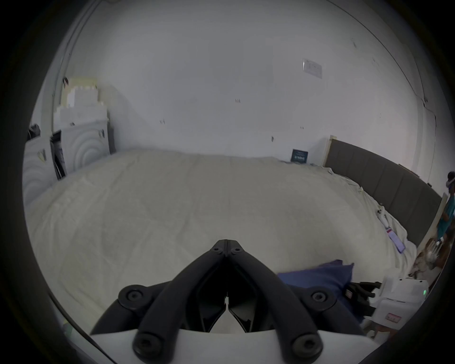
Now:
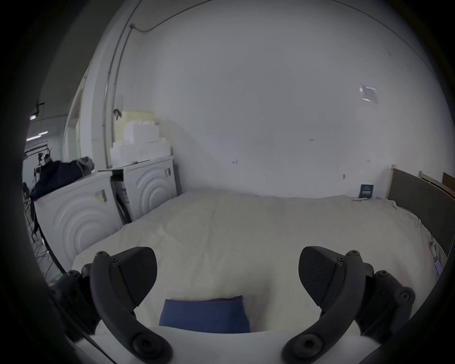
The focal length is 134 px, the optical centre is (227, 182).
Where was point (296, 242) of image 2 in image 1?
[195, 182]
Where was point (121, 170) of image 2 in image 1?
[59, 132]
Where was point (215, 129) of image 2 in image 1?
[147, 90]
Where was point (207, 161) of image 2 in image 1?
[138, 121]
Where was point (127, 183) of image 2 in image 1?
[64, 143]
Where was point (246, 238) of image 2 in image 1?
[147, 179]
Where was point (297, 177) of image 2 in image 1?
[220, 135]
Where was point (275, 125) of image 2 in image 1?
[203, 86]
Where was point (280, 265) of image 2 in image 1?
[167, 198]
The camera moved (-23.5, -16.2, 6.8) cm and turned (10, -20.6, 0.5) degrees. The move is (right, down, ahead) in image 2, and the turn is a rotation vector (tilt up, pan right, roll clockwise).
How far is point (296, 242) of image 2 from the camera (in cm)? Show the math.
Match in image 1: (195, 182)
Lens distortion: too large to triangulate
Depth ~ 50.3 cm
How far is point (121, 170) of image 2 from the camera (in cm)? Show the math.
Match in image 1: (59, 132)
Lens distortion: too large to triangulate
Depth ~ 73.0 cm
